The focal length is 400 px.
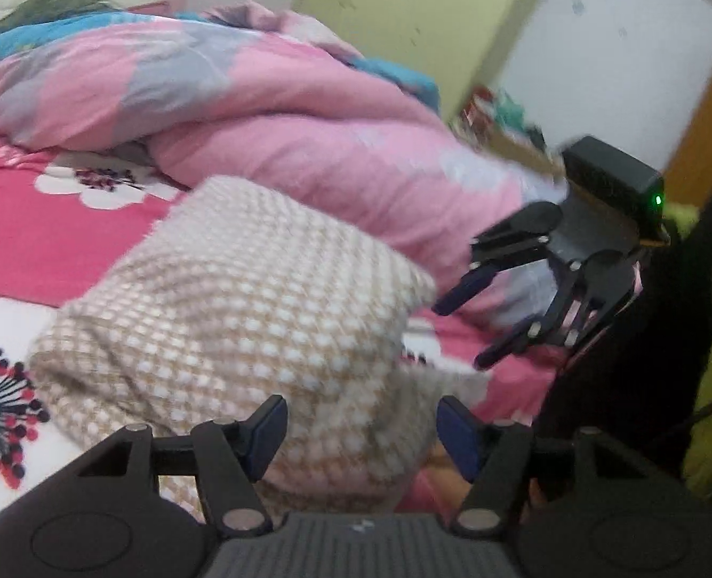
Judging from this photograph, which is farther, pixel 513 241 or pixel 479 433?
pixel 513 241

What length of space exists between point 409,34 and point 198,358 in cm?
177.7

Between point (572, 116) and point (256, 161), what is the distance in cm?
178.8

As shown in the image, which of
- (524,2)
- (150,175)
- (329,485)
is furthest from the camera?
(524,2)

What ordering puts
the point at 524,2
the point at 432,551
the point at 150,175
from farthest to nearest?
the point at 524,2, the point at 150,175, the point at 432,551

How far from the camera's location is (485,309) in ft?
1.81

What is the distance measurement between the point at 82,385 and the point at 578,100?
83.32 inches

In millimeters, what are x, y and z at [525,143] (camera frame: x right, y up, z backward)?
(768, 672, -1615)

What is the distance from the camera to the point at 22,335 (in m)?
0.23

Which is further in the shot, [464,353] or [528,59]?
[528,59]

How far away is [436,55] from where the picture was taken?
58.39 inches

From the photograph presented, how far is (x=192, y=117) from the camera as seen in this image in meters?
0.47

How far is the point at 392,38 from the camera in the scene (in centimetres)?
154.5

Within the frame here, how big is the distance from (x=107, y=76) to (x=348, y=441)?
1.778 ft

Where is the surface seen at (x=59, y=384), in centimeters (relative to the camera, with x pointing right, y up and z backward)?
(-18.9, -5.8, -19.6)

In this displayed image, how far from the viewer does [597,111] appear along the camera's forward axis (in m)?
1.55

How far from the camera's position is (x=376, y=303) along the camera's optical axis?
225 millimetres

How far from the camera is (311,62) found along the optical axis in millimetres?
512

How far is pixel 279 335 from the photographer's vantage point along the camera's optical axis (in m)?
0.20

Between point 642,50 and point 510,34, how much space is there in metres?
0.71

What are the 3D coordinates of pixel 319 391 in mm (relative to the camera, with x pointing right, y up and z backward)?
(-19, -52, -197)

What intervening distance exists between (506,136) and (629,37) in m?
0.93

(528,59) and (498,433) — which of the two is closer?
(498,433)
